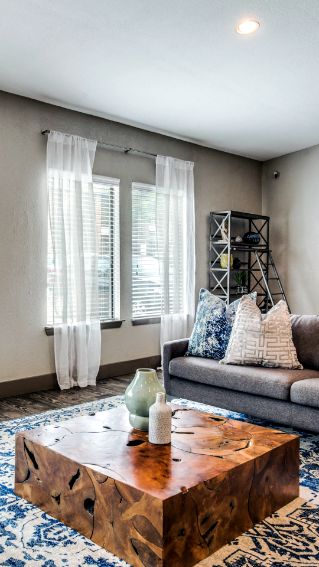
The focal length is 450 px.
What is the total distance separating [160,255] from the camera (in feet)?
16.9

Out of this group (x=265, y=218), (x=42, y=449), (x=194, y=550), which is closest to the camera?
(x=194, y=550)

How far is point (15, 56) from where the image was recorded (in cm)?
338

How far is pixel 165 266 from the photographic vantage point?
203 inches

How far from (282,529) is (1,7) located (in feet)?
10.7

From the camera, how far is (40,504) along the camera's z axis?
1996mm

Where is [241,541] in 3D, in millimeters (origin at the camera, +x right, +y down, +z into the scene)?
(324, 1022, 1770)

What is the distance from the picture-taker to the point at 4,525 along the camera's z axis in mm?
1881

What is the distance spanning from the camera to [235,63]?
356 cm

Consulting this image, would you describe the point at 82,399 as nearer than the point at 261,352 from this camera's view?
No

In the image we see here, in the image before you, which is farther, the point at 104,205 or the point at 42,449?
the point at 104,205

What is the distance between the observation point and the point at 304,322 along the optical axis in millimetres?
3324

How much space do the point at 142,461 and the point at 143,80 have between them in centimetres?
319

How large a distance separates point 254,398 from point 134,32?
2633mm

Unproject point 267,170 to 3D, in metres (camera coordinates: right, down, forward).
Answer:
(1.56, -1.62, 6.44)

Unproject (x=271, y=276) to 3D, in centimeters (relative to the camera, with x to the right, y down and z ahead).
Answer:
(160, -11, 641)

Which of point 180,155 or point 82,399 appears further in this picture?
point 180,155

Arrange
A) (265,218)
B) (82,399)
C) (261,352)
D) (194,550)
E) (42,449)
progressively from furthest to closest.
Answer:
(265,218)
(82,399)
(261,352)
(42,449)
(194,550)

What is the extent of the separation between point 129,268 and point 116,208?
0.67 m

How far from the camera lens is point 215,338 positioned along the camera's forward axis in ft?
11.5

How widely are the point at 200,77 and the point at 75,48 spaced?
1.09 meters

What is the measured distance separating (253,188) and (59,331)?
3.63 metres

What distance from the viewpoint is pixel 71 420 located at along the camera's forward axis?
2314 millimetres
